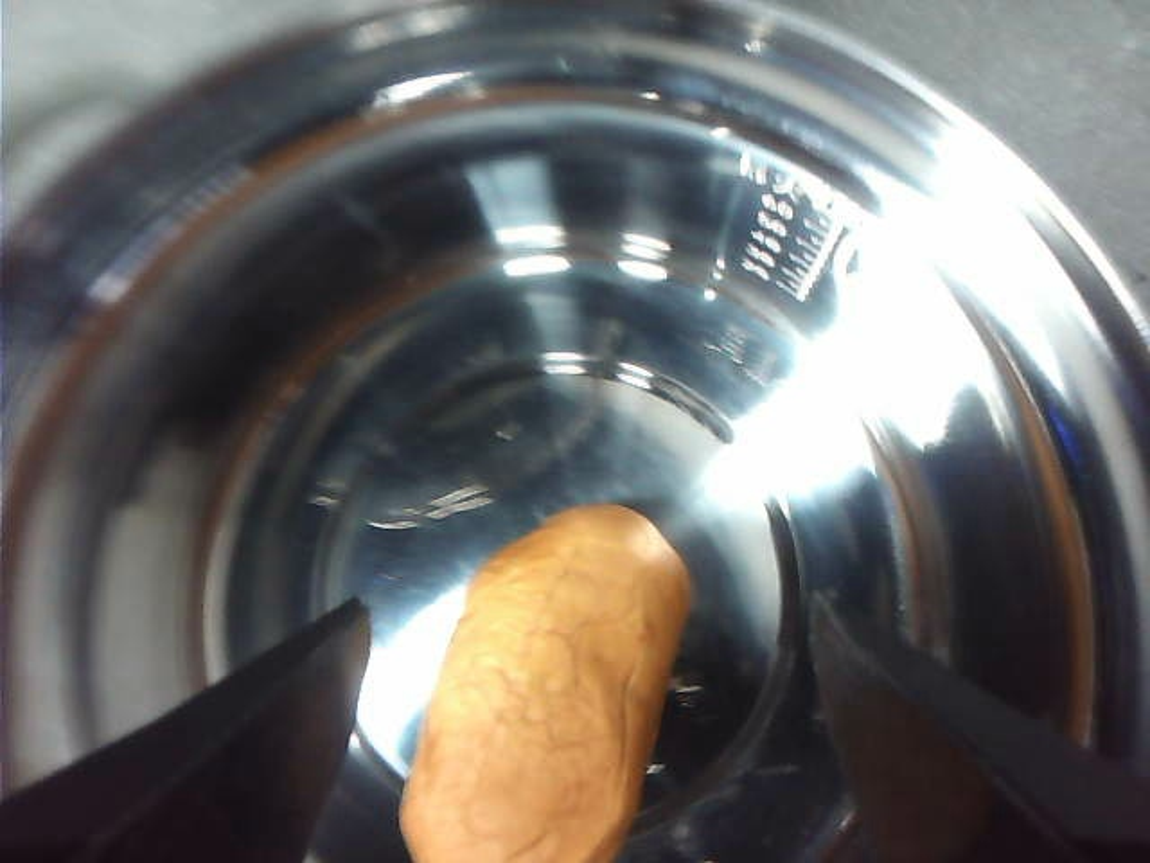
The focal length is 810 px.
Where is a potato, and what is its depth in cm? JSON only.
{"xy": [541, 727], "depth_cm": 15.9}
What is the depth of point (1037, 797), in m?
0.074
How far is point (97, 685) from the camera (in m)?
0.184
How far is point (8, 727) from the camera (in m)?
0.158
